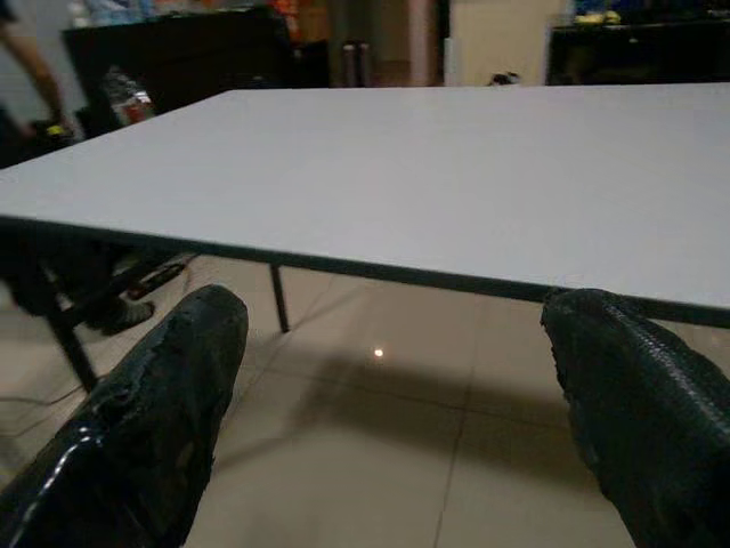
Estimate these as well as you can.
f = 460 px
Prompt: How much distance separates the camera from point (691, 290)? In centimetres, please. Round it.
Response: Its depth is about 28 cm.

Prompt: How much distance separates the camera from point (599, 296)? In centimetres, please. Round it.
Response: Its depth is about 9 cm.

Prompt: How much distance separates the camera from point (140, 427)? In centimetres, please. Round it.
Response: Its depth is about 6 cm.

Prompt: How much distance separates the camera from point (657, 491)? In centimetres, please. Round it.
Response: Its depth is about 7 cm.

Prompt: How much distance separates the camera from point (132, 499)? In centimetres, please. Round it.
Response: Its depth is about 6 cm.

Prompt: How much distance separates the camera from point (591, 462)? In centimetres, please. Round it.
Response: Its depth is about 9 cm.

